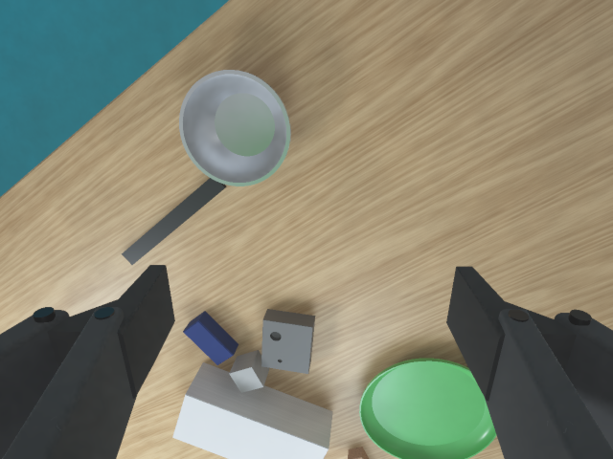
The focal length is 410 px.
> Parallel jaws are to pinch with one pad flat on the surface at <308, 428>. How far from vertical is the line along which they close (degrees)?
90 degrees
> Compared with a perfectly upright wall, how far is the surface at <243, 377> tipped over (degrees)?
90 degrees
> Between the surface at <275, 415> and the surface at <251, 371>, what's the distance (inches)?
2.6 inches
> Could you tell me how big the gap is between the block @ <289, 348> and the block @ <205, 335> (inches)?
1.4 inches
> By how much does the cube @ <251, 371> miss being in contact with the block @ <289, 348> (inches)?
0.2 inches
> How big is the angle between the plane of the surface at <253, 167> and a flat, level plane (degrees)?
55 degrees
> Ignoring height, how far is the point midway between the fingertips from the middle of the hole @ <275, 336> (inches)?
9.6 inches
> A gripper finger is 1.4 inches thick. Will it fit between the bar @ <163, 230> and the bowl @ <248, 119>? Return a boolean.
False
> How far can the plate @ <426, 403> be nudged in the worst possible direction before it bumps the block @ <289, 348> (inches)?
2.8 inches
